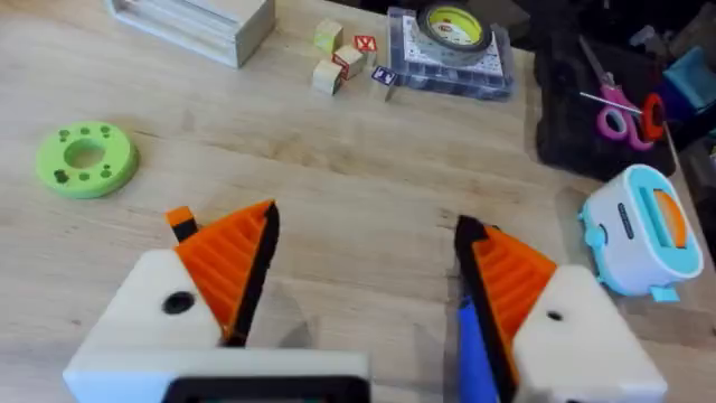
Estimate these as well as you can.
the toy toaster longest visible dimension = 5.5 inches.
